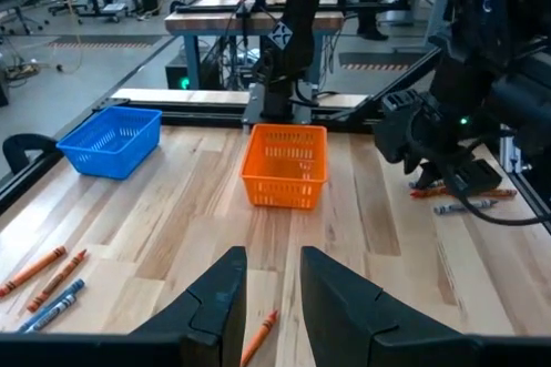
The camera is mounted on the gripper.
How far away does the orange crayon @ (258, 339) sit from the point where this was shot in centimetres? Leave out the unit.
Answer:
33.7
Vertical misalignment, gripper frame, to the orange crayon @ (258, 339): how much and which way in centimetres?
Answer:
down by 18.1
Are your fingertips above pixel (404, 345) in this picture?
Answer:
yes
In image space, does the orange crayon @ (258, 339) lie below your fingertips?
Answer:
yes
